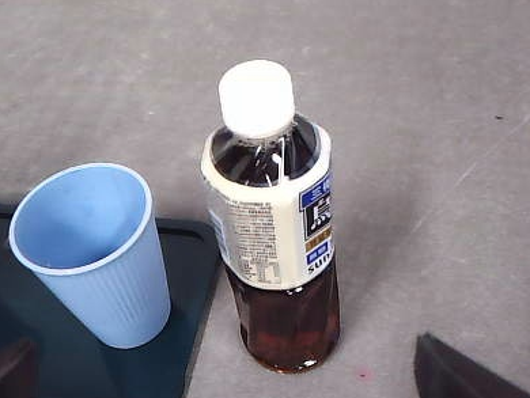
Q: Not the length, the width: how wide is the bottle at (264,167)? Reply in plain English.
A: Width-wise, the bottle at (264,167) comes in at 5.7 centimeters.
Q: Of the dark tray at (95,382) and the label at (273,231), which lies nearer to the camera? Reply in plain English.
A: Of the dark tray at (95,382) and the label at (273,231), the shallower in depth is the label.
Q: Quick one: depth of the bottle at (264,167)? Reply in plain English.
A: From the lens, the bottle at (264,167) is about 26.1 centimeters away.
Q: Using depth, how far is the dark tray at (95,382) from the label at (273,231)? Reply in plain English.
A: The dark tray at (95,382) and the label at (273,231) sit about 18.7 centimeters from each other.
